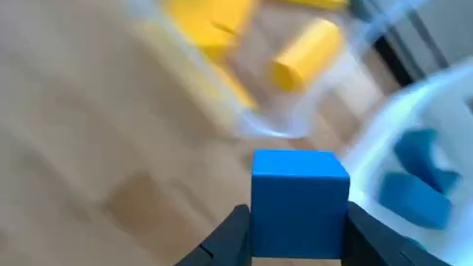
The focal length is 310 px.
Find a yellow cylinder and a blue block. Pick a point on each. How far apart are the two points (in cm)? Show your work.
Yellow cylinder: at (310, 52), depth ≈ 24.1 cm
Blue block: at (300, 178), depth ≈ 9.6 cm
Difference across the image ≈ 9.5 cm
Depth difference = 24.1 − 9.6 = 14.5 cm
Distance = √(difference across the image² + depth difference²) = √(9.5² + 14.5²) = 17.3 cm
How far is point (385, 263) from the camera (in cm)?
6.7
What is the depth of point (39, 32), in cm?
19.3
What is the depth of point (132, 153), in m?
0.212
